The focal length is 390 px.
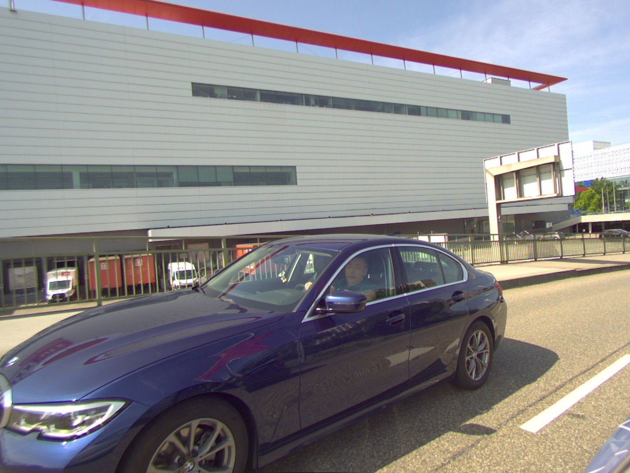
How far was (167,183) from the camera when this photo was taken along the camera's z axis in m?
44.0

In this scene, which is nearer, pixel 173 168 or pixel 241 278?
pixel 241 278

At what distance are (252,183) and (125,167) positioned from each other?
14064 mm

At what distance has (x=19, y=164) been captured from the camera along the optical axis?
37.9 m

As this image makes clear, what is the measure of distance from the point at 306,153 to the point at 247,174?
28.9ft

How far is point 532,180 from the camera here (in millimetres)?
15809

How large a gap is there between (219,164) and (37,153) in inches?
703

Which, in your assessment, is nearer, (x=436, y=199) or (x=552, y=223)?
(x=436, y=199)

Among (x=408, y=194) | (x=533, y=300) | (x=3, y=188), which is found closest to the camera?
(x=533, y=300)

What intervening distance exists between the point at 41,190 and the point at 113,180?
21.2 feet

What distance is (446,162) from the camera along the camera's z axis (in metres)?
63.1

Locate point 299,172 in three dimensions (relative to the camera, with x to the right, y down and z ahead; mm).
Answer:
(-2040, -8026, 51220)

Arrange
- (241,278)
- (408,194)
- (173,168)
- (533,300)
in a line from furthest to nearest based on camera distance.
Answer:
(408,194), (173,168), (533,300), (241,278)

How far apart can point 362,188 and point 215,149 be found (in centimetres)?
2109

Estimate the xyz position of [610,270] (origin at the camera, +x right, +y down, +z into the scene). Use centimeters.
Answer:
(1080, 121, 1425)

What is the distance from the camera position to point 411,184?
59.6 m

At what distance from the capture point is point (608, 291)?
952 cm

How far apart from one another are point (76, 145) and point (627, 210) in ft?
286

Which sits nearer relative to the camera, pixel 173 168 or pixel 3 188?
pixel 3 188

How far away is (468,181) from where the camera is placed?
65.1 meters

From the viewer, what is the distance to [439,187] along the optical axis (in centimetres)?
6218

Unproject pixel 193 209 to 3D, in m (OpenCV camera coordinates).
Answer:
(-13.94, -2.98, 45.10)

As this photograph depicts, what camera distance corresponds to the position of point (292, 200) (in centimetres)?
5072
